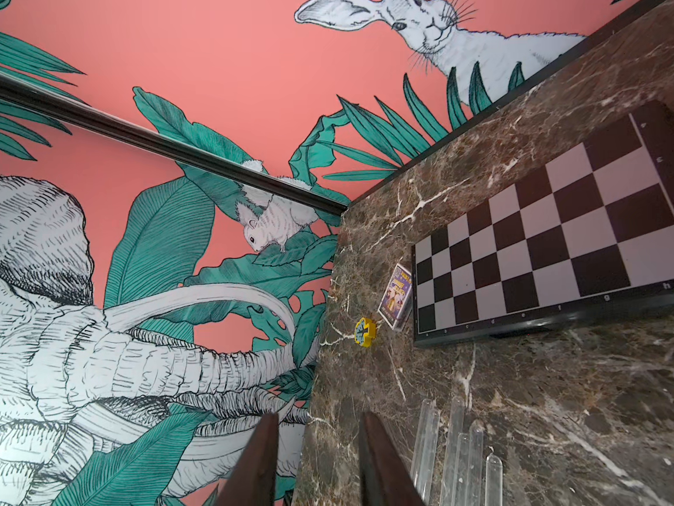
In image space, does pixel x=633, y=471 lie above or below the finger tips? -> below
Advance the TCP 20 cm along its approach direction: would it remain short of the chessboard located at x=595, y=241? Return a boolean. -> false
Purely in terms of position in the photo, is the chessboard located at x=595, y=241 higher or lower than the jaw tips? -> higher
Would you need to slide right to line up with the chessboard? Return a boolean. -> true
